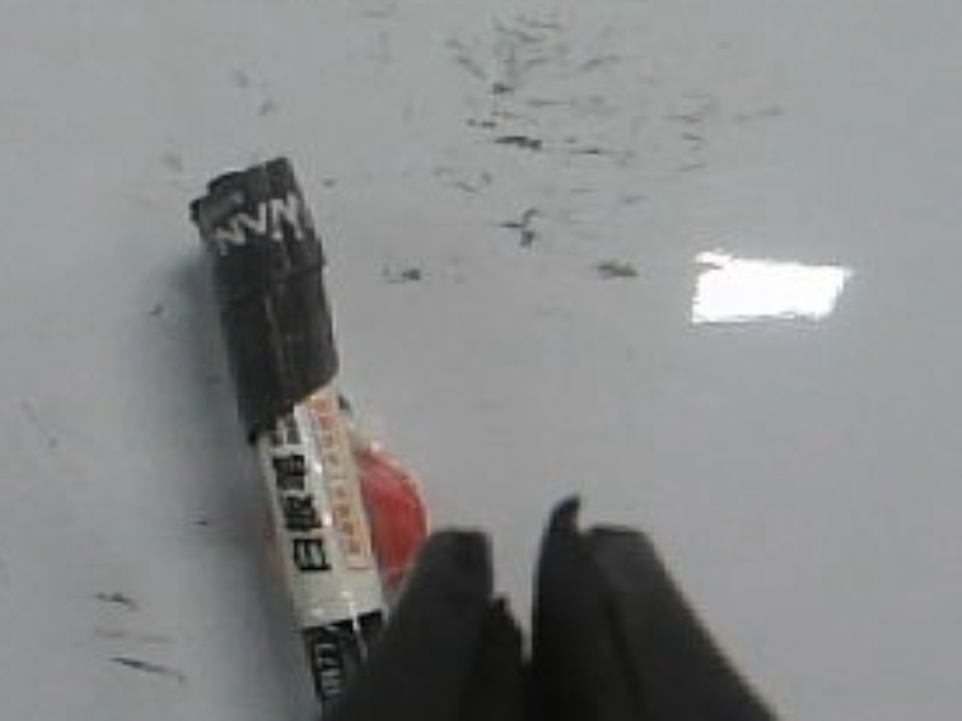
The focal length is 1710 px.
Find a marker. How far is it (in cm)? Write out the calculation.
Pixel: (257, 225)
Endpoints: (250, 442), (349, 418)
Span in the image = sqrt((349 - 250)^2 + (442 - 418)^2) = 102 px
Actual span ≈ 1.8 cm
Depth = focal length * actual span / span in the image = 1710 * 1.8 / 102 = 30.2 cm
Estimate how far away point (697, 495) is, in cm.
32.5
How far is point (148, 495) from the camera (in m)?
0.326
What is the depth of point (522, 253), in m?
0.328
